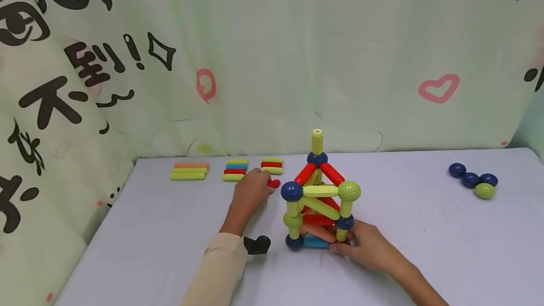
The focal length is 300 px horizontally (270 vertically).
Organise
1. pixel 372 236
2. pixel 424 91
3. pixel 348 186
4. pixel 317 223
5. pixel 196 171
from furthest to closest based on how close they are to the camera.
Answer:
1. pixel 196 171
2. pixel 424 91
3. pixel 317 223
4. pixel 372 236
5. pixel 348 186

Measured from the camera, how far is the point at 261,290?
1.762 ft

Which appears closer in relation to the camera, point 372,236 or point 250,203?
point 372,236

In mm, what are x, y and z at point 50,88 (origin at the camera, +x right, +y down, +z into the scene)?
(-402, -129, 540)

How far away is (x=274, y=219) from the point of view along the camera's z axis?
0.623 m

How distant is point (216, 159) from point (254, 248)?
1.056 feet

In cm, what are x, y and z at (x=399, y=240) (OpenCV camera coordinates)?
(23.8, 18.1, 57.4)

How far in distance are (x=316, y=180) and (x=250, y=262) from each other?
8.48 inches

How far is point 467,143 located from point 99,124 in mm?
876

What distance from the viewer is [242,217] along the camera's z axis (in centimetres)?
55.2

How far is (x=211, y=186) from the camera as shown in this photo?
28.10 inches

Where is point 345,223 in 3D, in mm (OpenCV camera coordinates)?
(122, 129, 506)

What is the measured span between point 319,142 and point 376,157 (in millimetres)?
347

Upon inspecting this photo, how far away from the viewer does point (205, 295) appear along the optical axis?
0.423 m

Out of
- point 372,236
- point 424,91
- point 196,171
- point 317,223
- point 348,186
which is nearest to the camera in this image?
point 348,186

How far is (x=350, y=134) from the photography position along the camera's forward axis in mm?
728

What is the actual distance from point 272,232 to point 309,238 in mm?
74

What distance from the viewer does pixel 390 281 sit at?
20.70 inches

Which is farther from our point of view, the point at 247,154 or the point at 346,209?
the point at 247,154

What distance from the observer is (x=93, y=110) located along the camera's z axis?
2.033 ft

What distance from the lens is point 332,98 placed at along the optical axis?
2.170 feet

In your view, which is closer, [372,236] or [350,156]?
[372,236]

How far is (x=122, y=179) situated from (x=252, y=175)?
0.345 meters
